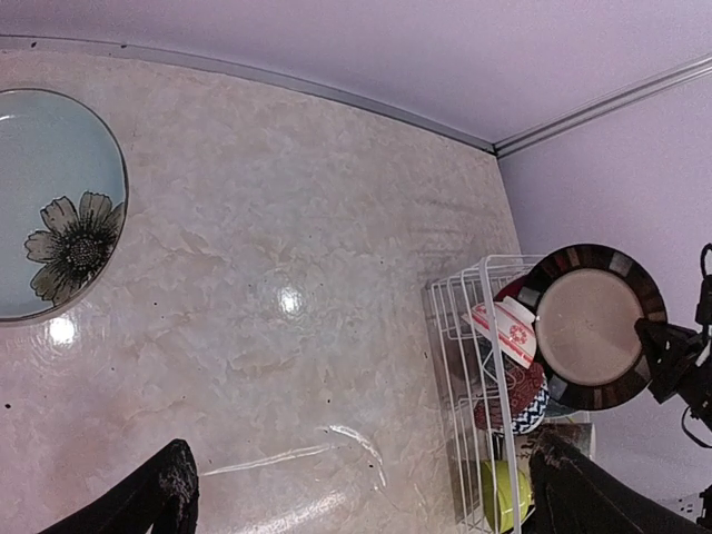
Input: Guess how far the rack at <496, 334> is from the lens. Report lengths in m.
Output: about 0.426 meters
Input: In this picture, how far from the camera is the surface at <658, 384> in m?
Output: about 0.334 meters
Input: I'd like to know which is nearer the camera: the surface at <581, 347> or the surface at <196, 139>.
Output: the surface at <196, 139>
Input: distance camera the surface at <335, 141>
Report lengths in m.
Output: about 0.486 meters
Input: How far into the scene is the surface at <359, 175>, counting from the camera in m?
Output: about 0.502 meters
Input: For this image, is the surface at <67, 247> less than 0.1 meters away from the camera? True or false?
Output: false
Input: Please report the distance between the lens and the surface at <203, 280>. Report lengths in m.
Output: about 0.335 meters
